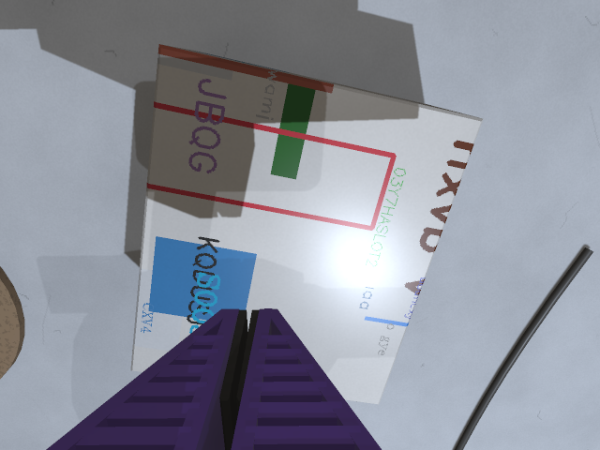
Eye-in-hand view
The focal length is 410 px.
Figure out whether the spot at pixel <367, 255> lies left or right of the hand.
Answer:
right
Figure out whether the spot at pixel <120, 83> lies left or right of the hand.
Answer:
left
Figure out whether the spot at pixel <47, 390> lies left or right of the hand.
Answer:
left
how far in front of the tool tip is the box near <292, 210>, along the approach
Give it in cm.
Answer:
4.2
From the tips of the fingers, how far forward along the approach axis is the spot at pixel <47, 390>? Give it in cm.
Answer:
8.4
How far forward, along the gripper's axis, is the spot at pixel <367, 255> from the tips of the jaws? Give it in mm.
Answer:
43
